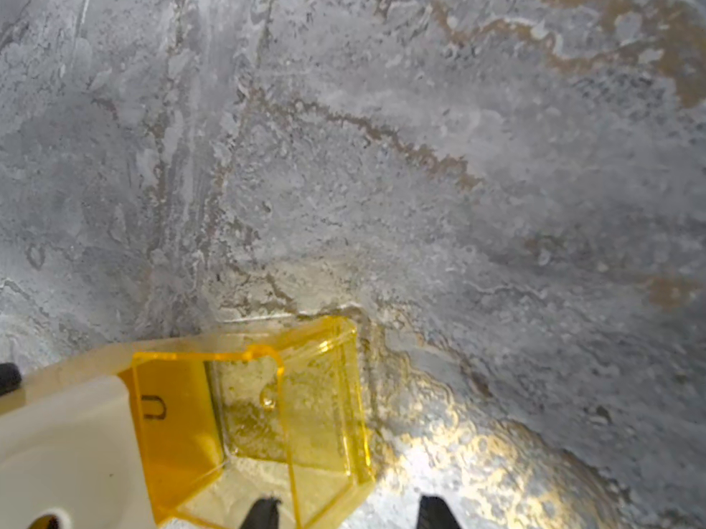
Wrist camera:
Query: In the photo, does the tray near column 295, row 419 appear to the left of the hand? Answer in JSON.
Result: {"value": true}
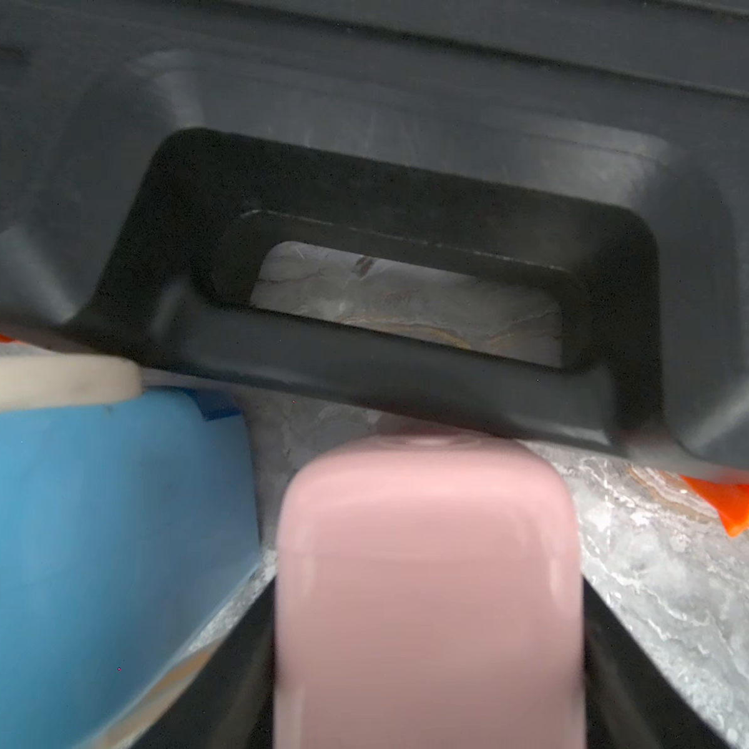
Query: In the photo, does the blue sharpener appear to the left of the hand? Answer in JSON.
Result: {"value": true}
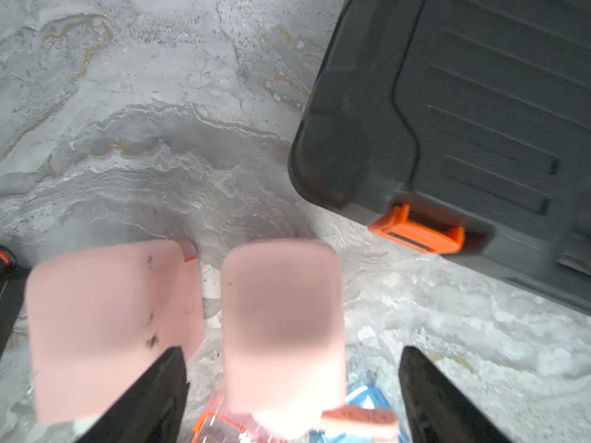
Query: In the photo, does the black case near column 536, row 110 appear to the left of the hand? Answer in JSON.
Result: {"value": false}
